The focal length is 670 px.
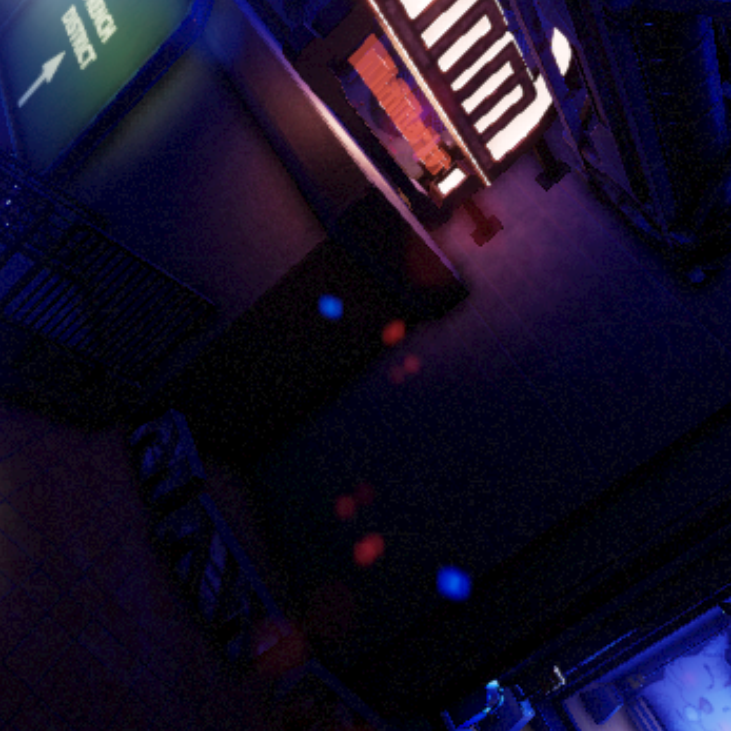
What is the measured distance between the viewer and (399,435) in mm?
12138

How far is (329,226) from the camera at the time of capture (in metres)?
10.4

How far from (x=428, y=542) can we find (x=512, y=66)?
7.44 m

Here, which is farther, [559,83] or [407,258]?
[407,258]

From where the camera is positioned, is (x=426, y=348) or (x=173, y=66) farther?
(x=173, y=66)

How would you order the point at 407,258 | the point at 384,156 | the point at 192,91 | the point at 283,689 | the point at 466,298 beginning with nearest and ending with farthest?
the point at 283,689 → the point at 384,156 → the point at 407,258 → the point at 466,298 → the point at 192,91

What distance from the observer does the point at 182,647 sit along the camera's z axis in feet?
29.0

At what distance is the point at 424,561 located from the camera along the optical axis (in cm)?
1090

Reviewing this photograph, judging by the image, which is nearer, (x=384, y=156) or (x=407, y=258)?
(x=384, y=156)

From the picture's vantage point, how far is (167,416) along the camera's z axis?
11196 millimetres

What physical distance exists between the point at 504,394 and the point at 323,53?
579cm

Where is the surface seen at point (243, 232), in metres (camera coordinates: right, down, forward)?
(-2.05, -2.20, 11.79)

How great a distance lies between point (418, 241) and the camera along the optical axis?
36.3ft

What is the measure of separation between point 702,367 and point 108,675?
29.4ft

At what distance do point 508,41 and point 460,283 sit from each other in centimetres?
386

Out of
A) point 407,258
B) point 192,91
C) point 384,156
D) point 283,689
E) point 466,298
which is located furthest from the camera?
point 192,91

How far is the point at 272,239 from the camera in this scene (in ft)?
37.1

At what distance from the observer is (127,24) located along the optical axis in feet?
51.4

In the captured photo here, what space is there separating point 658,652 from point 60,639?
25268 millimetres

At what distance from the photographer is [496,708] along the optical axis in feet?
43.6

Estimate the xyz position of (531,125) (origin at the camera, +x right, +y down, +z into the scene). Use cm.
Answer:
(272, -384, 1125)

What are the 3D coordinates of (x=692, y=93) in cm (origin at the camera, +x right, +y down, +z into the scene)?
(360, -295, 761)

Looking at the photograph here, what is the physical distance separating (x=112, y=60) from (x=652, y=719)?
27.7 meters
